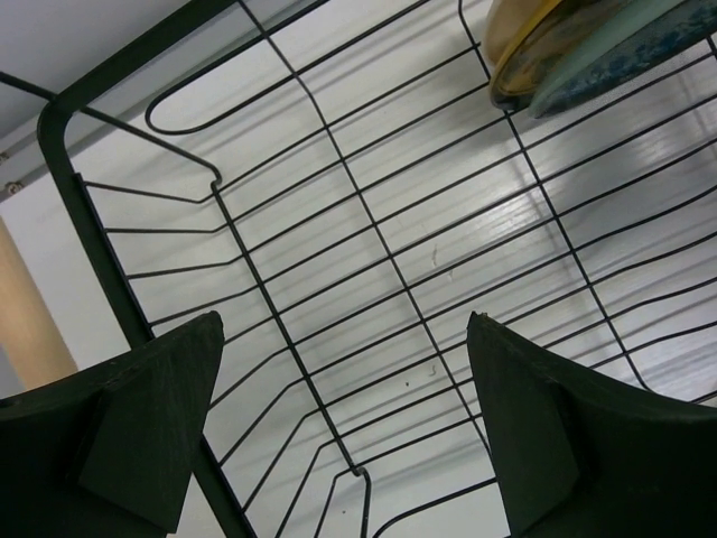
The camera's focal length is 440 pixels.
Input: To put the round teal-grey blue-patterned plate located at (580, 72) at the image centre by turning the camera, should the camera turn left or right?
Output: Right.
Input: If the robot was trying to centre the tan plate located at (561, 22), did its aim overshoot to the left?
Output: Yes.
